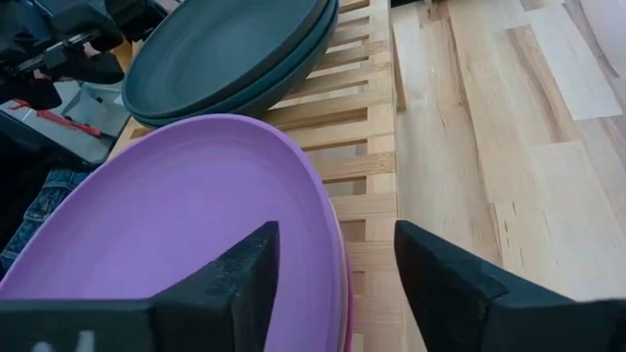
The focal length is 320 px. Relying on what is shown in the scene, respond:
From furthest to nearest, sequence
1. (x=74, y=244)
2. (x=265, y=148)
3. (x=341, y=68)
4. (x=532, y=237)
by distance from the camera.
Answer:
(x=532, y=237)
(x=341, y=68)
(x=74, y=244)
(x=265, y=148)

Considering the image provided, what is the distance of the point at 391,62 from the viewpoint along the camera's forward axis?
22.7 cm

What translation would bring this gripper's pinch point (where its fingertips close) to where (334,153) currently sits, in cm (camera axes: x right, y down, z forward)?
(0.3, -3.3, 9.0)

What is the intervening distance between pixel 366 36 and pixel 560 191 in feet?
0.764

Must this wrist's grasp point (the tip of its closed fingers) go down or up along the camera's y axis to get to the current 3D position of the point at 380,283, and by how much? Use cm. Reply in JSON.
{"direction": "down", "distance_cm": 3.0}

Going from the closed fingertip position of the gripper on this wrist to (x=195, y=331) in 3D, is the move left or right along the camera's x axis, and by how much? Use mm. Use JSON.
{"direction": "left", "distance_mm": 27}

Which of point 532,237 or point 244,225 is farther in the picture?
point 532,237

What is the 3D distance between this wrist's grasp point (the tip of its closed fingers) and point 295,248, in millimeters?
39

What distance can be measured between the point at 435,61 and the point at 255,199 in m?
0.398

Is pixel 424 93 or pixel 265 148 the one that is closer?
pixel 265 148

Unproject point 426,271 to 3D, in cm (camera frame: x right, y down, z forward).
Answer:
(3.0, 2.5, 8.3)

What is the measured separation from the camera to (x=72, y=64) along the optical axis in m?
0.299

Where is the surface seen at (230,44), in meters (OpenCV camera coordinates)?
(-0.068, -0.111, 0.265)

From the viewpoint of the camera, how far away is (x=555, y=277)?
258mm

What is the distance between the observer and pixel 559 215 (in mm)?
284

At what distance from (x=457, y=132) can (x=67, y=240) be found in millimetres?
378

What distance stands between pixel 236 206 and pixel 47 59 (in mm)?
269

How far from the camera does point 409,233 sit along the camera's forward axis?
94 mm

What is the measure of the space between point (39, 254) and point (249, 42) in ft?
0.658

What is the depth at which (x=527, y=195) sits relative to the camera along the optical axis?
303 mm

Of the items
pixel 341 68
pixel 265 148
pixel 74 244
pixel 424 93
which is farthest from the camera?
pixel 424 93

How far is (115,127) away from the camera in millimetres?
1884

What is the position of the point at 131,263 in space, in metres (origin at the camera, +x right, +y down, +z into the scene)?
(-0.104, 0.050, 0.182)

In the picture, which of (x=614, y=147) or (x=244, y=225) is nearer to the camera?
(x=244, y=225)

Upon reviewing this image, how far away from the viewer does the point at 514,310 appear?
0.175 ft

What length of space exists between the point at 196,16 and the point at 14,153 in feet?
1.654

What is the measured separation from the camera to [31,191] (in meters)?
0.531
